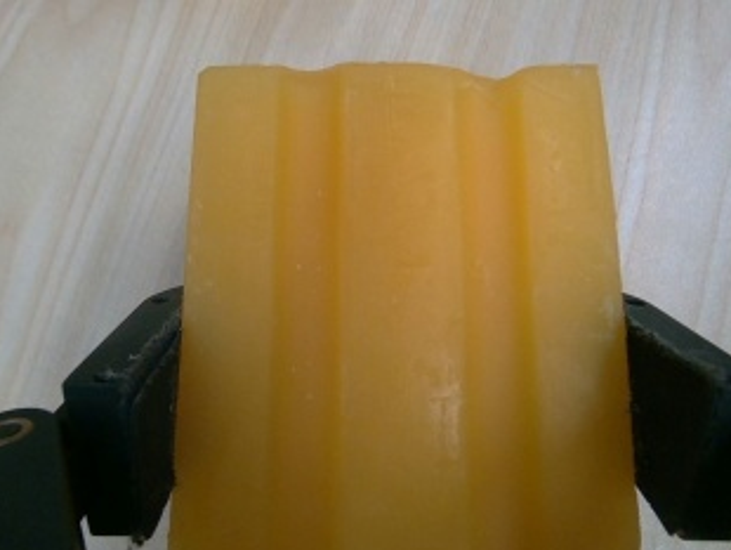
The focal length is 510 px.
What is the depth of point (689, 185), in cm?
13.0
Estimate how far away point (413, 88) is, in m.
0.082
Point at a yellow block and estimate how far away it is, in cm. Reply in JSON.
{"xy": [399, 319], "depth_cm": 7.6}
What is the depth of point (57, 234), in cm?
13.9
